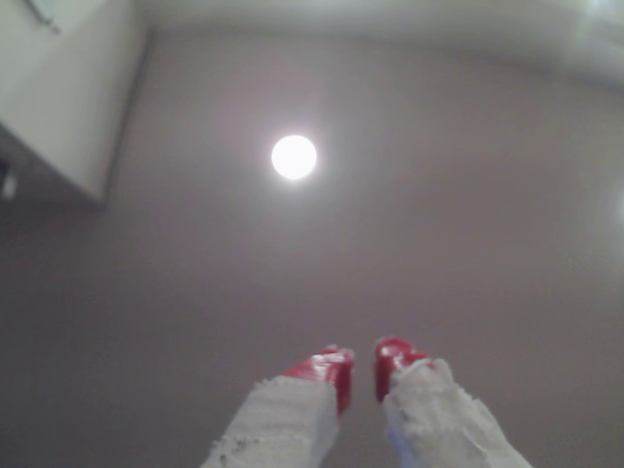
Q: What's the depth to pixel (248, 84)? Round it.
A: It's about 84 cm away.
Q: Estimate depth: pixel (576, 236). Round it.
A: The depth is 79 cm.
Q: Guess how far pixel (143, 149) is from the lens. Round it.
A: 82 cm or so.
Q: Report the depth value at pixel (596, 147). Round it.
A: Around 82 cm.
Q: Along the viewing direction, how far away is pixel (240, 346)? Round it.
A: 75 cm from the camera.
Q: please estimate depth for pixel (435, 77)
Round it.
A: It's about 85 cm away.
